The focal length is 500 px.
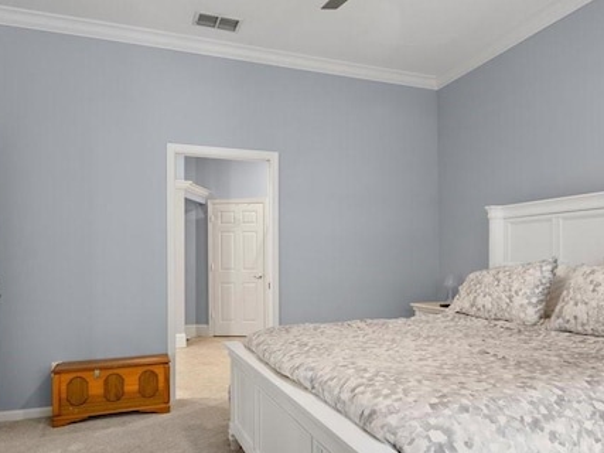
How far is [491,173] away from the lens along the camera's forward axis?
4.09m

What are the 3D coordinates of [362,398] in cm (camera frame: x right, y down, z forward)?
(18, 51, 144)

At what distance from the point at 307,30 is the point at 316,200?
1.38m

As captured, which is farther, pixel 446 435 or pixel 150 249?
pixel 150 249

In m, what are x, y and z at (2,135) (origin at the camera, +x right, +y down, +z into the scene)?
(-2.08, -0.62, 3.79)

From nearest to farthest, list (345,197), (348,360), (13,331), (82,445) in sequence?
(348,360)
(82,445)
(13,331)
(345,197)

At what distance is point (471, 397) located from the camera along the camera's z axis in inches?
52.4

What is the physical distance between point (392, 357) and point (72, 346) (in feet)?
9.32

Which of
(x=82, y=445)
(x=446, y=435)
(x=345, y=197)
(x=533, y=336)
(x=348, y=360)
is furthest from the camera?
(x=345, y=197)

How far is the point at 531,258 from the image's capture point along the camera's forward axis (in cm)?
349

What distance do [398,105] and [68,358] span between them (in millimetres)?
3526

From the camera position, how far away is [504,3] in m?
3.41

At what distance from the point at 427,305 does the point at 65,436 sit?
275 centimetres

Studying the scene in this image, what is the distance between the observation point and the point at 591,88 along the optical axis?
3.14 metres

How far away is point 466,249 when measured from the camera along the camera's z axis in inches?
172

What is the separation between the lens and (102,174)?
13.1 ft

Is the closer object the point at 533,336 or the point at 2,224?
the point at 533,336

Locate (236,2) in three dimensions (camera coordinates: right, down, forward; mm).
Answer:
(-428, -1524, 3584)

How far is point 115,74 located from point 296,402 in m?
3.22

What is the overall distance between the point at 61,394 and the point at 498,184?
3608 millimetres

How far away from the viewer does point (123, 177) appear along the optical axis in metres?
4.03

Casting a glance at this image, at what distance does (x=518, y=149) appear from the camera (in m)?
3.80

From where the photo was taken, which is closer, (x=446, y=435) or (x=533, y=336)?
(x=446, y=435)
